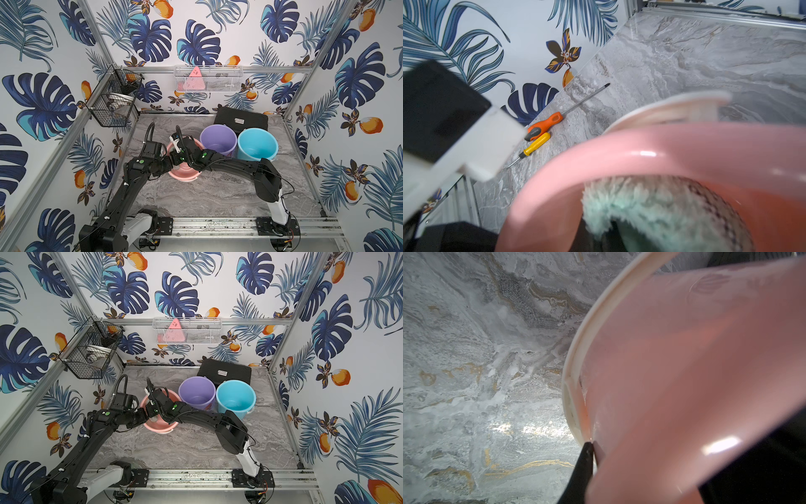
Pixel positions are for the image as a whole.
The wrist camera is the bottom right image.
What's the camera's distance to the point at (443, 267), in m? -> 0.152 metres
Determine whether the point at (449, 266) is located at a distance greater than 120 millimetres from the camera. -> yes
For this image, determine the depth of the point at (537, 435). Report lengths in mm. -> 203 millimetres
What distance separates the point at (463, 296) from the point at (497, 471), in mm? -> 209 millimetres
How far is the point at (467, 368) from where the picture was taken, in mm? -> 168 millimetres
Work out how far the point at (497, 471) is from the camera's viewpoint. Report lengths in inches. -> 7.4 inches
